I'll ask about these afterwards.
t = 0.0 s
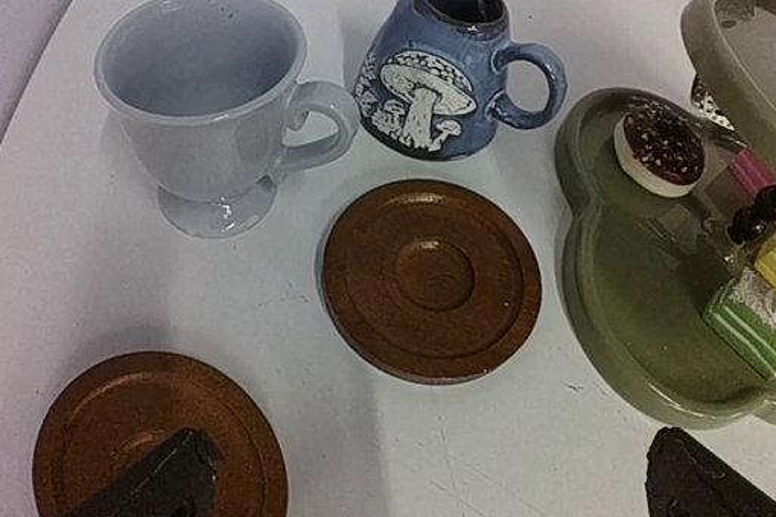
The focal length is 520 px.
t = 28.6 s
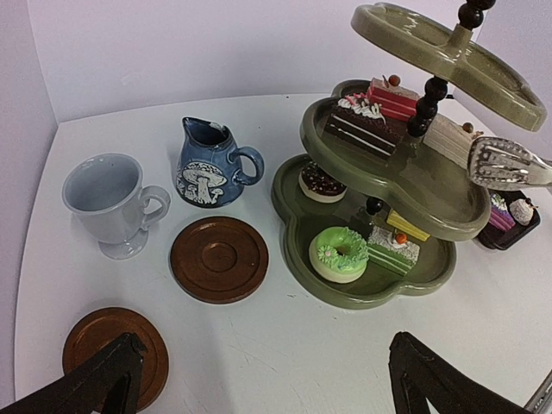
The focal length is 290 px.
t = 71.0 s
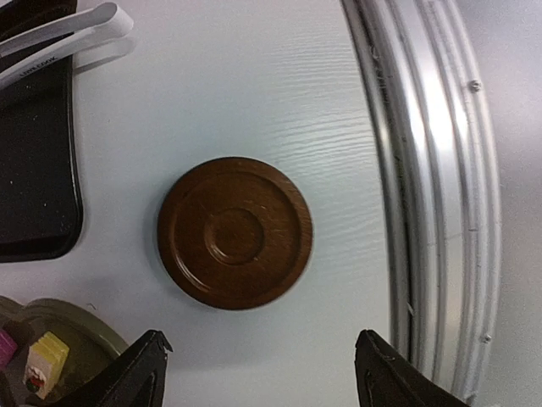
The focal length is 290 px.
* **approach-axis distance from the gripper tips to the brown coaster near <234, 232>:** 10.8 cm
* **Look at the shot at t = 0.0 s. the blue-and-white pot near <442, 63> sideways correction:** 0.4 cm right
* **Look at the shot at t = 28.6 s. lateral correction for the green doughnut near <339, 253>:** 8.5 cm right
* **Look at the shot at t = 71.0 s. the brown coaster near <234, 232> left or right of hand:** Left
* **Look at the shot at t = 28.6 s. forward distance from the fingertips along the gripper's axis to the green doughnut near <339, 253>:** 21.5 cm
